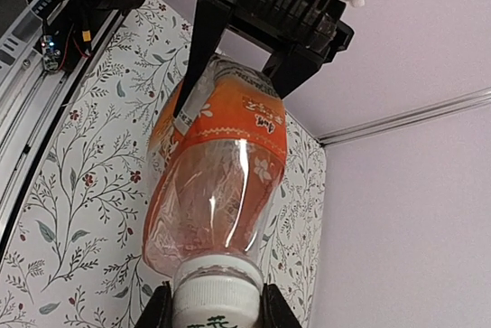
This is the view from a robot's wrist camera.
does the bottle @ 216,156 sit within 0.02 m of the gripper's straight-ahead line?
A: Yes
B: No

B

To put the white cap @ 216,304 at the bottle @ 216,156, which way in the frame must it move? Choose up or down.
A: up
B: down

A

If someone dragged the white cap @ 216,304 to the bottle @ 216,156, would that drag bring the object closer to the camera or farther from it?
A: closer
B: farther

B

